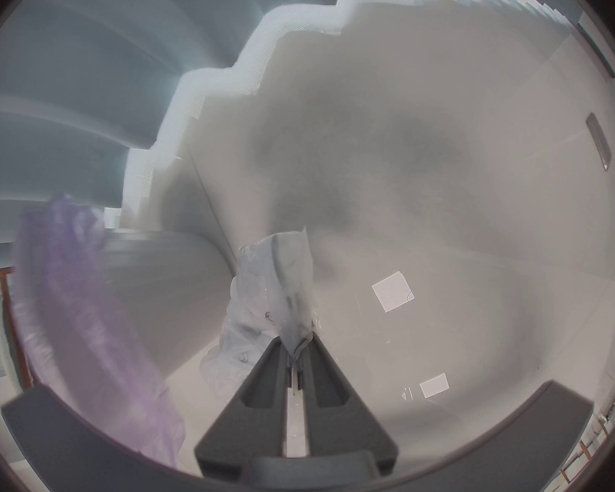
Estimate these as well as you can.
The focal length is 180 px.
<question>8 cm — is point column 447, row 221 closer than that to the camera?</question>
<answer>Nope</answer>
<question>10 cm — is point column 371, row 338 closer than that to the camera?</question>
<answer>Nope</answer>
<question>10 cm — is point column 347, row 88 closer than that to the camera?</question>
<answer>Nope</answer>
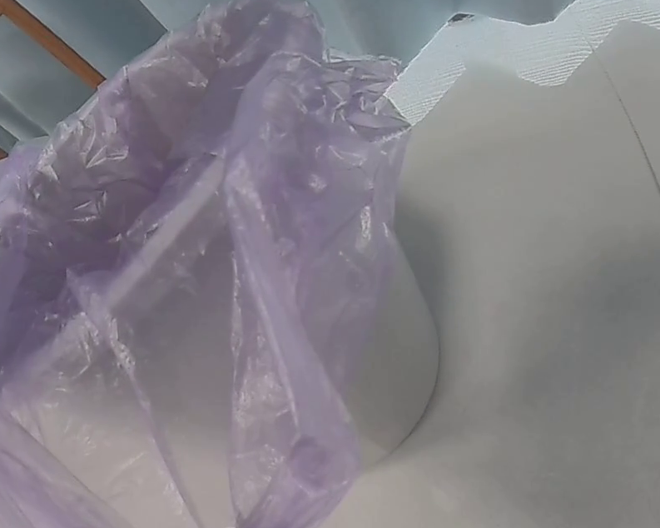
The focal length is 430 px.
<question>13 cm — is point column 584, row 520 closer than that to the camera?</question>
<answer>Nope</answer>
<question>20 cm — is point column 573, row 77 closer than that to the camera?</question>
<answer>Nope</answer>
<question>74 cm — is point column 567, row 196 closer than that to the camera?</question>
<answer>Yep</answer>
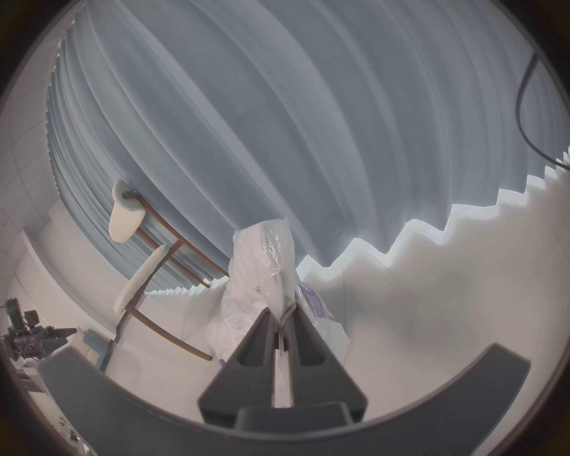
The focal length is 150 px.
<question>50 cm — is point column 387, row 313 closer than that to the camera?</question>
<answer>Yep</answer>
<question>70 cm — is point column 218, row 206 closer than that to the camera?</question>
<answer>Yep</answer>
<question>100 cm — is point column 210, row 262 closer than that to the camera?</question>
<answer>Yep</answer>
